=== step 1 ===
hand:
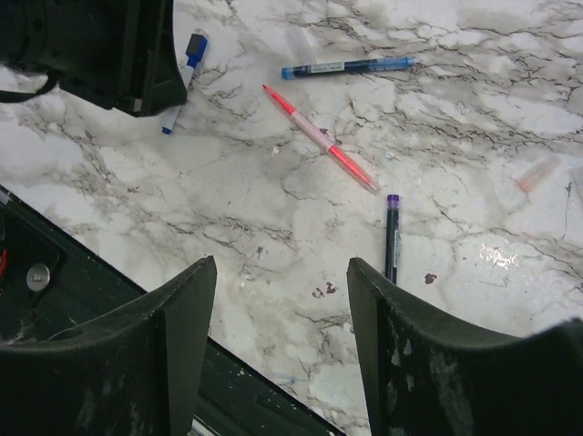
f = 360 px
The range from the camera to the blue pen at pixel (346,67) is 0.31 metres.
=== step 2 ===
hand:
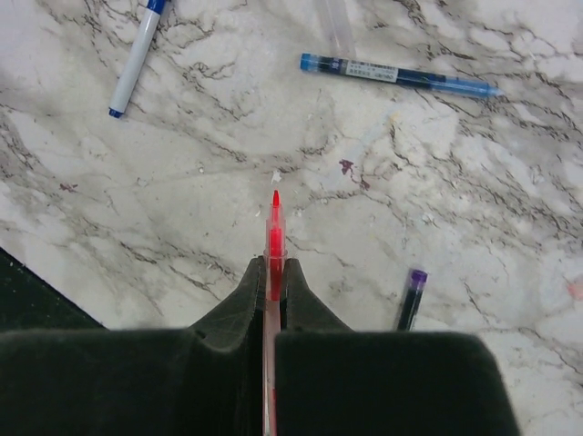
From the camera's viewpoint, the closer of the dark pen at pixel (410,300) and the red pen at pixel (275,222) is the red pen.
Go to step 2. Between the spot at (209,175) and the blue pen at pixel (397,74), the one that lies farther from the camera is the spot at (209,175).
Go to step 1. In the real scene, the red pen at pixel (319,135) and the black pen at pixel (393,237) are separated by 0.11 metres, point to point.
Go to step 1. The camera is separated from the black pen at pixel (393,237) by 0.28 metres.
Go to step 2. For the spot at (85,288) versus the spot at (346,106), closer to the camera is the spot at (346,106).
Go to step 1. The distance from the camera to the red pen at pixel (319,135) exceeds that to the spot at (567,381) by 0.27 metres.
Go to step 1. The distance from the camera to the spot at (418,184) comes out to 0.29 metres.
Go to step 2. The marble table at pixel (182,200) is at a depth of 0.25 metres.
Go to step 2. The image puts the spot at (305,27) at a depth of 0.22 metres.
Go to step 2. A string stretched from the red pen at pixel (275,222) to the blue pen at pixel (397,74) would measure 0.13 metres.
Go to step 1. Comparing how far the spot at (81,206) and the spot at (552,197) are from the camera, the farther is the spot at (81,206).
